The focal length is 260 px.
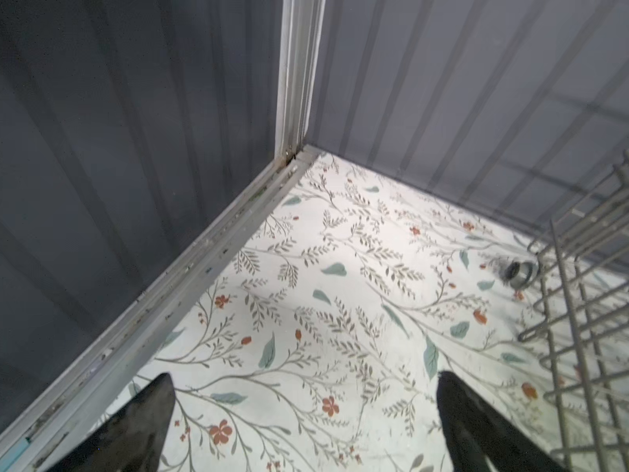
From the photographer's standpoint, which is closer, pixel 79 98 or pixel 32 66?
pixel 32 66

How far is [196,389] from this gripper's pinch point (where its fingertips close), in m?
0.171

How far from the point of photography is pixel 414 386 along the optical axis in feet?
0.827

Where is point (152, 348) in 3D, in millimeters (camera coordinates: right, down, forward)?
(-146, 95, 232)

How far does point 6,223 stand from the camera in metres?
0.160

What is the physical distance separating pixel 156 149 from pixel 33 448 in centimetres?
24.0

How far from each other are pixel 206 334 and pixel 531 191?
485 millimetres

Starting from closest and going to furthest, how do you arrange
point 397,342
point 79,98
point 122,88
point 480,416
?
point 480,416 → point 79,98 → point 122,88 → point 397,342

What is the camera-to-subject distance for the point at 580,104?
1.094 feet

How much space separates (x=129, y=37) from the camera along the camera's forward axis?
7.32 inches

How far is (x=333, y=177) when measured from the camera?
430 mm

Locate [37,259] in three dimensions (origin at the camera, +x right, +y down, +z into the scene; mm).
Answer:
(-204, 16, 186)

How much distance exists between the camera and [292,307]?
0.279 m

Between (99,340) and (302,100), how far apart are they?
42.6 centimetres

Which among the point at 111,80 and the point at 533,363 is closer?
the point at 111,80

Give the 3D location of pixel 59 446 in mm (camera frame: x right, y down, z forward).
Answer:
(-187, 144, 186)

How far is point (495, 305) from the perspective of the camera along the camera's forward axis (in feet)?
1.074

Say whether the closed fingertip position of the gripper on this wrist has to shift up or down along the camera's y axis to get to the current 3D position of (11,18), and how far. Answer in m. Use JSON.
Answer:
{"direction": "up", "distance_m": 0.155}

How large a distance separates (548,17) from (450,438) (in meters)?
0.415

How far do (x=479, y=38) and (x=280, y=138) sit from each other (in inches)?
12.44

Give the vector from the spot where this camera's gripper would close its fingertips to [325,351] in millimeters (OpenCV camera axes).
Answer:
(15, 54, 163)

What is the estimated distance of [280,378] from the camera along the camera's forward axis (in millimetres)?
235

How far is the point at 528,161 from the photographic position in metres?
0.392

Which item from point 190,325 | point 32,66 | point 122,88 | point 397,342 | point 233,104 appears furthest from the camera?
point 233,104

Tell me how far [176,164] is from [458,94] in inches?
14.90

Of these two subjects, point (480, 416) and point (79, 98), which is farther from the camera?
point (79, 98)

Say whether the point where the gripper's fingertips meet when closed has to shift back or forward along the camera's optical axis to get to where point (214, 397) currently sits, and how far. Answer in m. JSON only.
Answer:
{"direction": "forward", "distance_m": 0.123}
